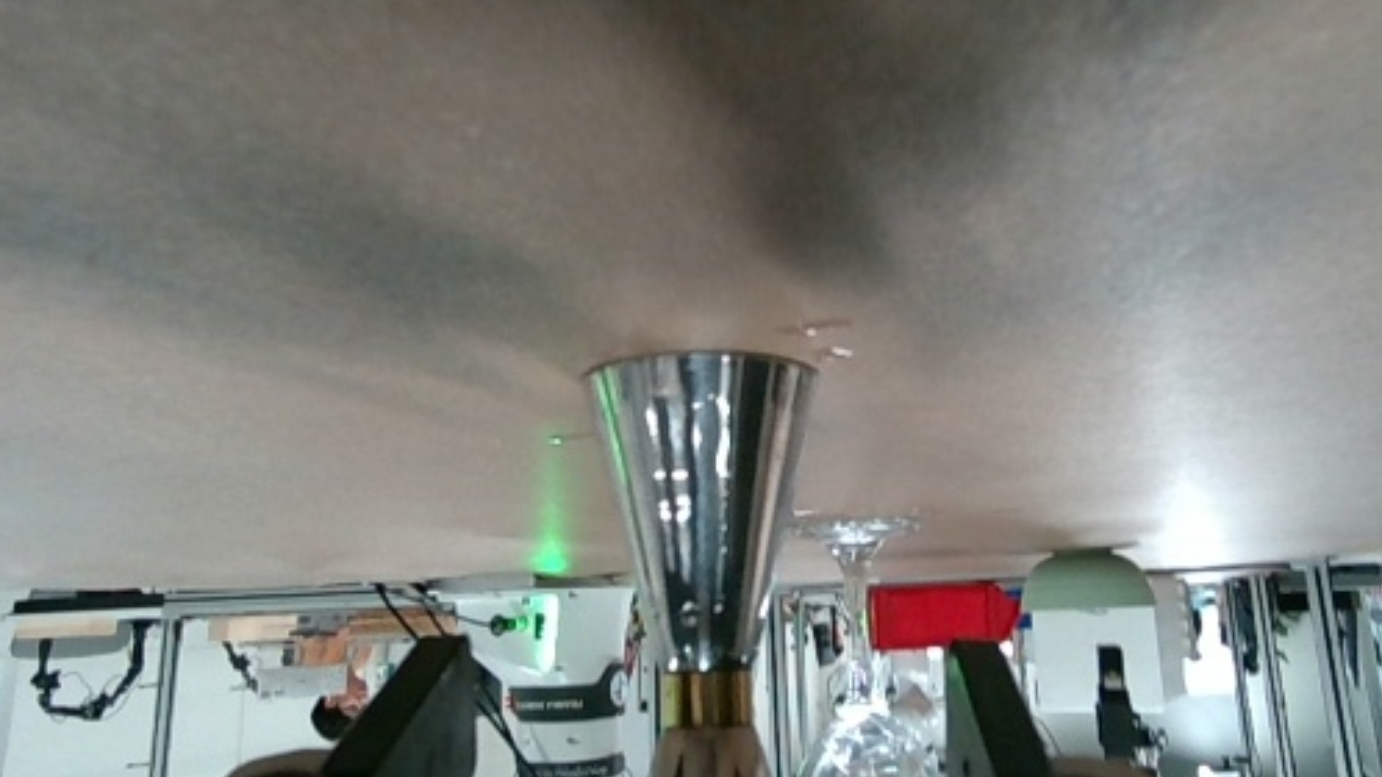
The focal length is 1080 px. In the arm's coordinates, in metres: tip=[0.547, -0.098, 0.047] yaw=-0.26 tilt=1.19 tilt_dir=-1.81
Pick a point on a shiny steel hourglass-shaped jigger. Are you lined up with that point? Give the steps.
Shiny steel hourglass-shaped jigger: pixel (695, 559)
Spot straight below the gripper: (707, 722)
Offset right in the image ≈ -0.001 m
Offset up in the image ≈ 0.007 m
Image right, in the arm's axes = (cos(yaw), sin(yaw)) = (cos(-0.26), sin(-0.26)) = (0.966, -0.257)
Image up, in the arm's axes = (-sin(yaw), cos(yaw)) = (0.257, 0.966)
Move = offset right * image right + offset up * image up = -0.001 * (0.966, -0.257) + 0.007 * (0.257, 0.966) = (0.001, 0.007) m
New position = tip + move = (0.547, -0.098) + (0.001, 0.007) = (0.548, -0.091) m
Distance to move = sqrt(0.001^2 + 0.007^2) = 0.007 m
Lined up (within 0.02 m)? 0.007 < 0.02, so yes
